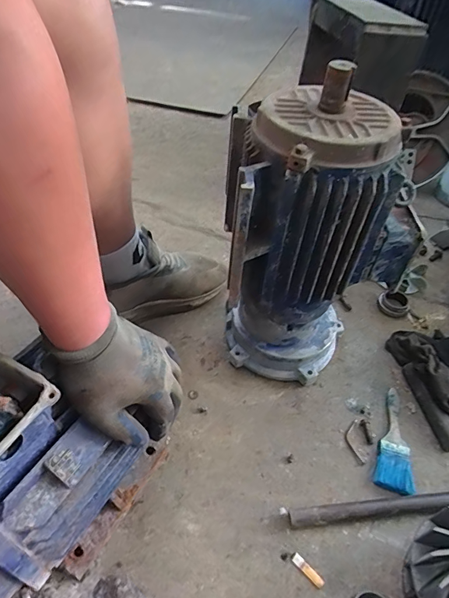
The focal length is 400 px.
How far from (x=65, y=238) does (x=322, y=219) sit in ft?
0.81

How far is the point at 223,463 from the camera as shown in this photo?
1.756 feet

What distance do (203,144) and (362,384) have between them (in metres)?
0.89

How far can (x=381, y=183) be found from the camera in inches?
15.11

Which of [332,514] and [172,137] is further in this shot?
[172,137]

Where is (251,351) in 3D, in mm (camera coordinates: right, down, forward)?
(42, 82, 621)

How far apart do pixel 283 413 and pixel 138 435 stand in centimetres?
26.0

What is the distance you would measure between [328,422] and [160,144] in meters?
0.95

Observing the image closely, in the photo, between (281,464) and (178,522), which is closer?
(178,522)

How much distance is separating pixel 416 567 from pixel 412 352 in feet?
0.99

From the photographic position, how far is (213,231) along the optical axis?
879 millimetres

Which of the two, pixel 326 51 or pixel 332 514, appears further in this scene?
pixel 326 51

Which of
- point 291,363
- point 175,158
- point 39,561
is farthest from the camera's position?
point 175,158

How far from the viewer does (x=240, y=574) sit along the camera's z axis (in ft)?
1.49

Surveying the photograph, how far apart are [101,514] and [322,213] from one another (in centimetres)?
42.7

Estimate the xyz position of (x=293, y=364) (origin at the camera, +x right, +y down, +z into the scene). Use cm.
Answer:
(10.3, 9.9, 60.2)

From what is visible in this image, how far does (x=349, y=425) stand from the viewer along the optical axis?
1.909 ft

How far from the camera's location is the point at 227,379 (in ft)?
2.05

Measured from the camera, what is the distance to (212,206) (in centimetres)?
96.3

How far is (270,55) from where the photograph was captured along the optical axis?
2430mm

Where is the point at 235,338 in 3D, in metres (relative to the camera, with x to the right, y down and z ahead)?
(0.017, 0.064, 0.646)

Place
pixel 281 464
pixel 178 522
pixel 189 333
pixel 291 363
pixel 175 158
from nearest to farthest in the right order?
pixel 178 522
pixel 281 464
pixel 291 363
pixel 189 333
pixel 175 158

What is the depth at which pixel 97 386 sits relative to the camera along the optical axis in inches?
14.37
